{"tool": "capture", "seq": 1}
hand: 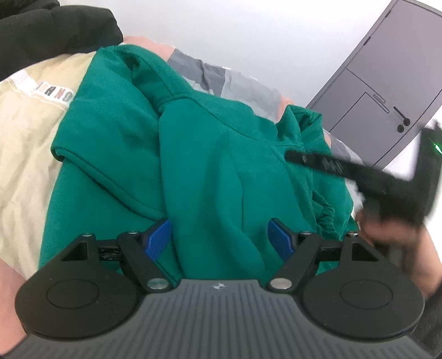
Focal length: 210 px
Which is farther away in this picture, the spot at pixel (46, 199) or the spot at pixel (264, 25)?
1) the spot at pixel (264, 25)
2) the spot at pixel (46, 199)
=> 1)
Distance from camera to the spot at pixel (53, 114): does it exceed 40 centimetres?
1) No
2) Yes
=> 1)
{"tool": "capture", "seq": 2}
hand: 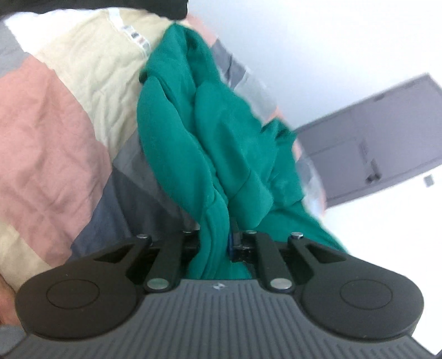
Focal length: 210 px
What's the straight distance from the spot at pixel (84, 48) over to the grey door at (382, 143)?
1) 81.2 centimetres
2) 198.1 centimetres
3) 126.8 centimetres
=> 2)
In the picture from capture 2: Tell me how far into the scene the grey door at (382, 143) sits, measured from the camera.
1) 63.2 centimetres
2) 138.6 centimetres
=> 2)
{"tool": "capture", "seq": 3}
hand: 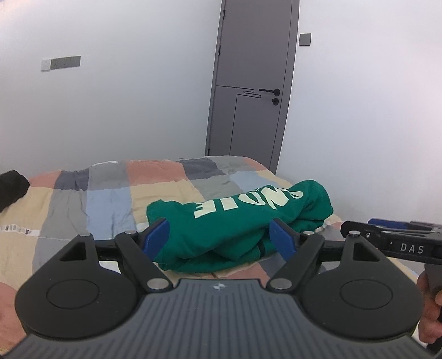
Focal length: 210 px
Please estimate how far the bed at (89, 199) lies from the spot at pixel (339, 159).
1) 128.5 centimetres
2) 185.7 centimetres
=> 1)
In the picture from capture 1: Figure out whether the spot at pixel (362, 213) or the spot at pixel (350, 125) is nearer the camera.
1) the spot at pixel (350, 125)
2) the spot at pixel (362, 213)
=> 2)
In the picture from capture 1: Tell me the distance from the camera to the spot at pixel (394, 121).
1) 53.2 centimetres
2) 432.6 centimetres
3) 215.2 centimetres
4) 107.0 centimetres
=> 4)
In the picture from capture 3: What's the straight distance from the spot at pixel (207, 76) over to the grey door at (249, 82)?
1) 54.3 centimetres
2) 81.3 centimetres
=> 1)
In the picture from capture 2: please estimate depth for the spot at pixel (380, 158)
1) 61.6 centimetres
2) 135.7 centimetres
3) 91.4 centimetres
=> 2)
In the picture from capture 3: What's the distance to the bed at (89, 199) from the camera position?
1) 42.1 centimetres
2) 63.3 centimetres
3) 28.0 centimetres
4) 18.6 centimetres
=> 2)
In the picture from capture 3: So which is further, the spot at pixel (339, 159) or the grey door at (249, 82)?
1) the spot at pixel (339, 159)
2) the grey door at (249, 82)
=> 2)
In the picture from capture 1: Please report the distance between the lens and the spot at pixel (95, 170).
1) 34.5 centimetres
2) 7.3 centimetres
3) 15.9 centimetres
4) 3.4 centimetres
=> 3)
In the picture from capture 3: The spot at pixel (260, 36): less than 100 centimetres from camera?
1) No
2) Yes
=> 1)
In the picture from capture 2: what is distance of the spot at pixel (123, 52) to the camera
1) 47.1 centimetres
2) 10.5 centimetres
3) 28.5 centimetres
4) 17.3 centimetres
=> 3)
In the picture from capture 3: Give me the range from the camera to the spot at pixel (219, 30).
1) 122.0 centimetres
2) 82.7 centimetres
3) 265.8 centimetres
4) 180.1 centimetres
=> 4)
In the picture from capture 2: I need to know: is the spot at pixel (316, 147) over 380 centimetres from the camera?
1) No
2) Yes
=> 1)
